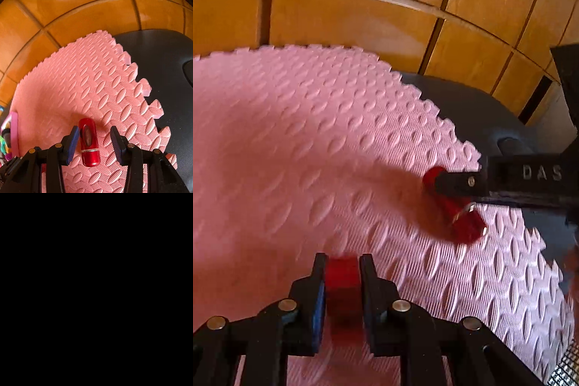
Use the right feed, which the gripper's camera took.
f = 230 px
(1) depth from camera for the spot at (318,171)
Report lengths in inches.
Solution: Roughly 7.1 in.
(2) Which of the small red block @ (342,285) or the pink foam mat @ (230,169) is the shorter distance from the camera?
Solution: The small red block.
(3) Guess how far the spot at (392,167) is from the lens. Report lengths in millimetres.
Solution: Roughly 213 mm.
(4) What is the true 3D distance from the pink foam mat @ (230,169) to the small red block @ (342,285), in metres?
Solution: Roughly 0.131 m.
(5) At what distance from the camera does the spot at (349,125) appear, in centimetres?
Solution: Roughly 23.2 cm.
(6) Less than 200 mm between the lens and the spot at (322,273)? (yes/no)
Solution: Yes.
